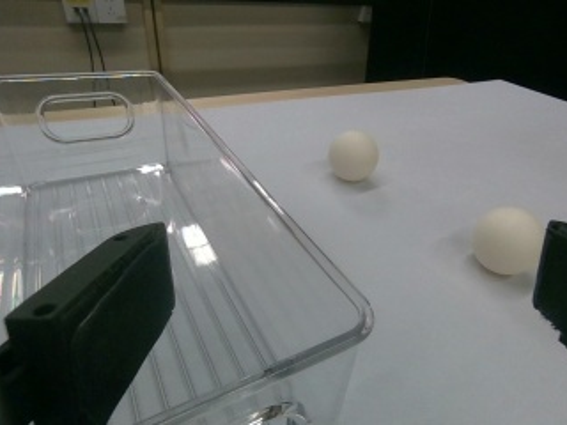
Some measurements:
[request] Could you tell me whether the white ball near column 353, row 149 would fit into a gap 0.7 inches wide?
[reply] No.
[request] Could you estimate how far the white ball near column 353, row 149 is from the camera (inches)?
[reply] Maybe 11.3 inches.
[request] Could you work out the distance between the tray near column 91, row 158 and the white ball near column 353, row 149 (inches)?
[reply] roughly 7.6 inches
